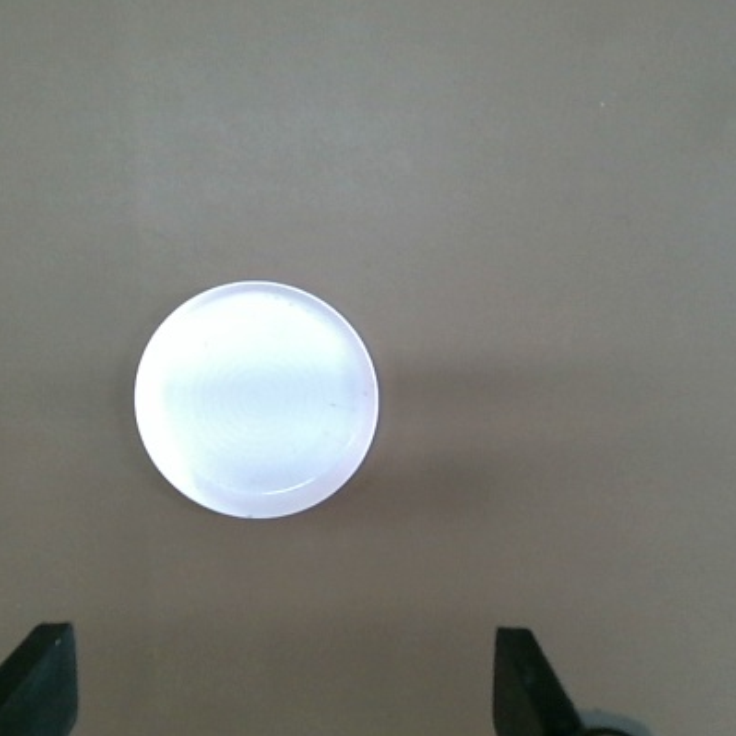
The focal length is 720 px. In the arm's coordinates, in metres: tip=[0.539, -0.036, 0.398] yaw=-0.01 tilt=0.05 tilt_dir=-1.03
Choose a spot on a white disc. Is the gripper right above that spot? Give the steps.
White disc: pixel (255, 380)
Spot straight below the gripper: (307, 380)
Gap right in the picture ~ -0.040 m
Gap up in the picture ~ 0.001 m
Picture right, in the arm's axes = (cos(yaw), sin(yaw)) = (cos(-0.01), sin(-0.01)) = (1.000, -0.010)
Picture up, in the arm's axes = (-sin(yaw), cos(yaw)) = (0.010, 1.000)
Move = gap right * picture right + gap up * picture up = -0.040 * (1.000, -0.010) + 0.001 * (0.010, 1.000) = (-0.040, 0.001) m
Target = tip + move = (0.539, -0.036) + (-0.040, 0.001) = (0.499, -0.035) m
Length of the move = sqrt((-0.040)**2 + 0.001**2) = 0.040 m
Lined up (within 0.02 m)? 0.040 >= 0.02, so no
